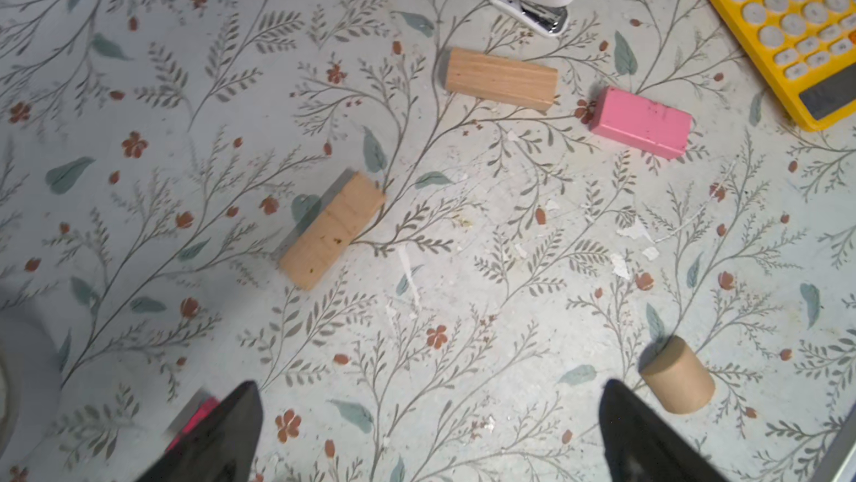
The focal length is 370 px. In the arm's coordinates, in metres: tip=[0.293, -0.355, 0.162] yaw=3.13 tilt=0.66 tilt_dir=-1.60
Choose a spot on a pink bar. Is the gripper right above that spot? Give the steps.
Pink bar: pixel (633, 119)
Spot straight below the gripper: (422, 320)
Error right in the image ≈ 0.143 m
Error up in the image ≈ 0.124 m
Image right, in the arm's axes = (cos(yaw), sin(yaw)) = (cos(3.13), sin(3.13)) = (-1.000, 0.012)
Image up, in the arm's axes = (-sin(yaw), cos(yaw)) = (-0.012, -1.000)
Move = error right × image right + error up × image up = 0.143 × (-1.000, 0.012) + 0.124 × (-0.012, -1.000) = (-0.144, -0.122) m
Target = tip + move = (0.293, -0.355) + (-0.144, -0.122) = (0.149, -0.477) m
Distance to move = √((-0.144)² + (-0.122)²) = 0.189 m
Lined up (within 0.02 m)? 0.189 ≥ 0.02, so no
